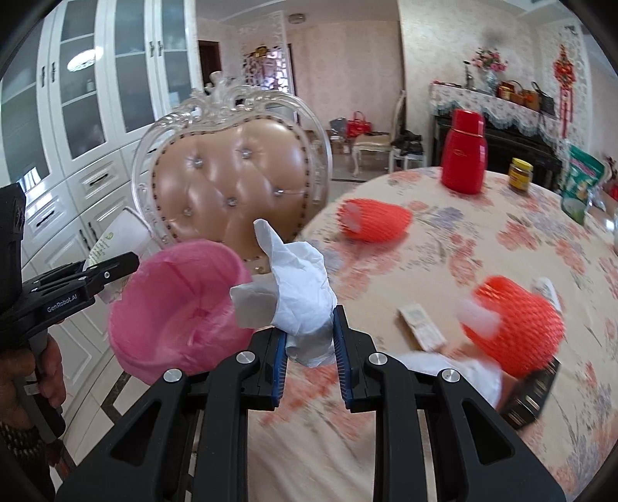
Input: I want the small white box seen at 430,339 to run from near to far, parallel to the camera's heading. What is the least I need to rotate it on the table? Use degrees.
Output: about 11 deg
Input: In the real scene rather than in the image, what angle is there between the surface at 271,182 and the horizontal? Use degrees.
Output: about 77 deg
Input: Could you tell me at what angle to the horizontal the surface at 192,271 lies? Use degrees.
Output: about 89 deg
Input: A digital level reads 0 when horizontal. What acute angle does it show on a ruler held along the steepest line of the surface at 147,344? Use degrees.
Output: about 86 deg
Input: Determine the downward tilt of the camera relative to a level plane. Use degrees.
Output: about 37 deg
